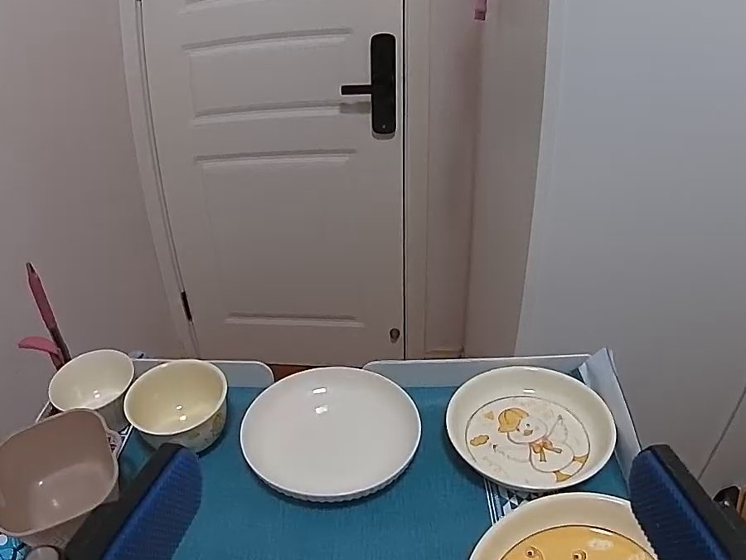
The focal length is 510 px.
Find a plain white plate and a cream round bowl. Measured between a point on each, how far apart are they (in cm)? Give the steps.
Plain white plate: at (326, 433), depth: about 50.6 cm
Cream round bowl: at (178, 399), depth: about 51.5 cm
Gap in the image plane: about 17.3 cm
Depth gap = 51.5 - 50.6 = 0.9 cm
Straight-line distance = sqrt(gap in the image plane^2 + depth gap^2) = sqrt(17.3^2 + 0.9^2) = 17.3 cm
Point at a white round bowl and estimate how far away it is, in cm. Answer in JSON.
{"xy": [95, 381], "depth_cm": 52.2}
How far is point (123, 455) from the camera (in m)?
0.463
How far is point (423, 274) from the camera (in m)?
1.532
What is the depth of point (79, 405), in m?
0.500
